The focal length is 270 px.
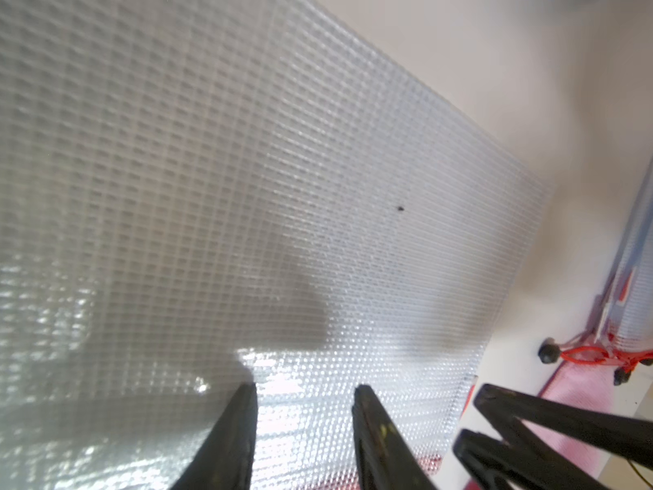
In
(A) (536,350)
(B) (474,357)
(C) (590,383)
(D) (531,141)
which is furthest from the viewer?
(C) (590,383)

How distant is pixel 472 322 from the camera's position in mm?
154

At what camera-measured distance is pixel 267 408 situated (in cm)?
10.1

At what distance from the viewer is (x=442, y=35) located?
91 mm

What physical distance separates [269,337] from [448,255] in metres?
0.085

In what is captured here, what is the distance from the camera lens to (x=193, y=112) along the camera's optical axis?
0.064 metres

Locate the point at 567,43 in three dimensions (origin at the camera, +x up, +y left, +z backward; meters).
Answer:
(0.078, -0.099, -0.122)

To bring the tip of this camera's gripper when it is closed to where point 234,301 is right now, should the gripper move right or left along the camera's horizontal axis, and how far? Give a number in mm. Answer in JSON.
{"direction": "left", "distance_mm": 21}

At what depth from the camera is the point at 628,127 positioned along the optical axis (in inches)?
6.91

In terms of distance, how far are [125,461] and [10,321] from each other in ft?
0.170

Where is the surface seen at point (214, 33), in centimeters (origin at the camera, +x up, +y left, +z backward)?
(4.5, 2.6, -6.0)

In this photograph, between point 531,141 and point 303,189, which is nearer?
point 303,189

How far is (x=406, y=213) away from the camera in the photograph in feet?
0.348

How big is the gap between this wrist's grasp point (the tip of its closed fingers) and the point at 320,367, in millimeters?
14

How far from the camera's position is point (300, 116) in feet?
0.251

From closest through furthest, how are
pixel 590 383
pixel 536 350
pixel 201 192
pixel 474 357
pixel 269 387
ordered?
pixel 201 192 → pixel 269 387 → pixel 474 357 → pixel 536 350 → pixel 590 383

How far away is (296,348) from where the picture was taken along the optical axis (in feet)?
0.323

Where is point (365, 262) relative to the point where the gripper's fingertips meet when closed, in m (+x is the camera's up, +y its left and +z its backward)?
(0.044, -0.022, -0.009)

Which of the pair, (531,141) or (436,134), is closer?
(436,134)

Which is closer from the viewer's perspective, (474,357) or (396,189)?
(396,189)

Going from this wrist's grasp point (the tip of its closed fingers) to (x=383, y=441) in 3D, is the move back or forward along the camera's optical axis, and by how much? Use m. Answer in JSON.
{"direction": "back", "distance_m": 0.025}

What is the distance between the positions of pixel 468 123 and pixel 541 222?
0.087m

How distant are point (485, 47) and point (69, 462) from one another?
179 millimetres

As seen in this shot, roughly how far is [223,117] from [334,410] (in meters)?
0.113

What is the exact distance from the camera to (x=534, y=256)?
0.166m

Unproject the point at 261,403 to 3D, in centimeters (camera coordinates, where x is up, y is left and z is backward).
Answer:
(-5.4, 2.4, -9.8)

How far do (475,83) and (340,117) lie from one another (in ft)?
0.187
